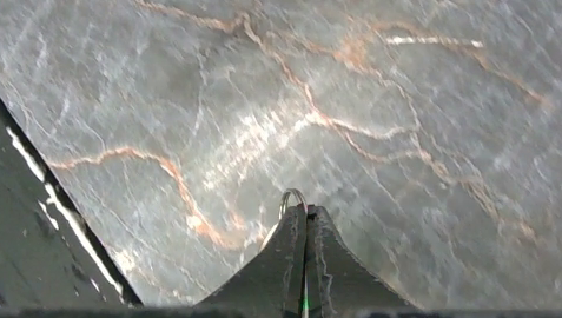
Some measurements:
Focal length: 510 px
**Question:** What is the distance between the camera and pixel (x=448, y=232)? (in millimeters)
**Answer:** Estimated at 177 millimeters.

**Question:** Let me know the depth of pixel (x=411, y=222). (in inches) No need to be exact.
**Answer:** Looks like 7 inches.

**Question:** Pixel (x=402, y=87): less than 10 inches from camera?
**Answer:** Yes

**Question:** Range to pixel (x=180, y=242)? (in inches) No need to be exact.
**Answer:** About 8 inches.

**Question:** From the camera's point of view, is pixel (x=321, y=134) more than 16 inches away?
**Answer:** No

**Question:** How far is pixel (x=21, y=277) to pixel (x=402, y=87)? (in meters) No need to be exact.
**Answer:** Around 0.19 meters.

